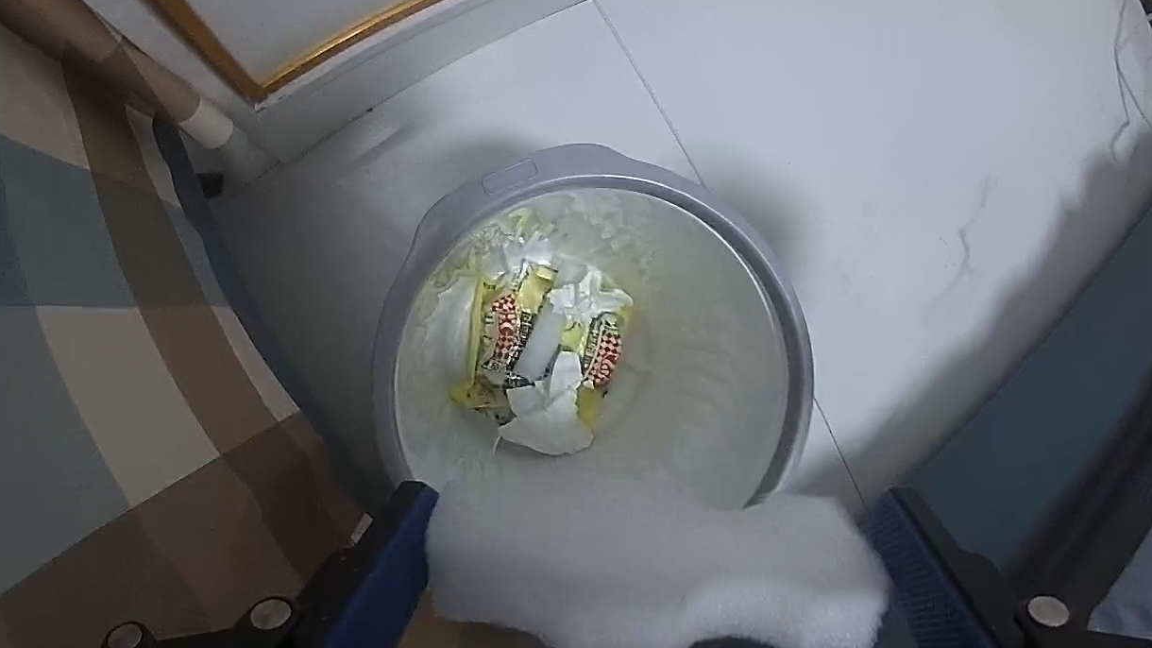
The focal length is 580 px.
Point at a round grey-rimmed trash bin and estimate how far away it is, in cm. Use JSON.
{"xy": [711, 393], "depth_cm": 34.5}
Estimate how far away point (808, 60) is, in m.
0.534
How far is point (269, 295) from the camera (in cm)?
40.7
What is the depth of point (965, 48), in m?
0.601
